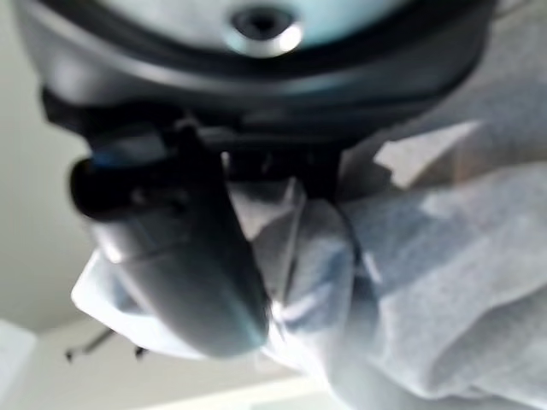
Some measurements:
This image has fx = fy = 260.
Guess how far the point at 525,114 is from the lens. A rough figure will do. Reply in plain English.
Answer:
The camera sees the point at 525,114 at a depth of 8 cm.
Guess how far the point at 244,247 is from the lens. A rough figure will do. Reply in plain English.
Answer:
The camera sees the point at 244,247 at a depth of 7 cm.
Guess how far the point at 500,179 is from the lens. A rough figure will do. Reply in plain English.
Answer:
The camera sees the point at 500,179 at a depth of 7 cm.
